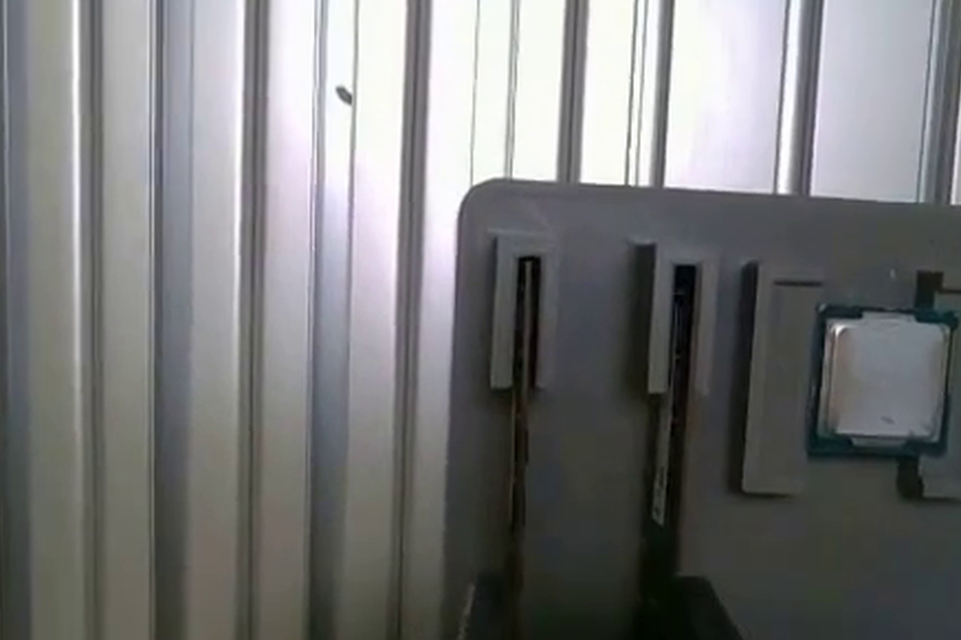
the square processor chip measured width	1.3 inches.
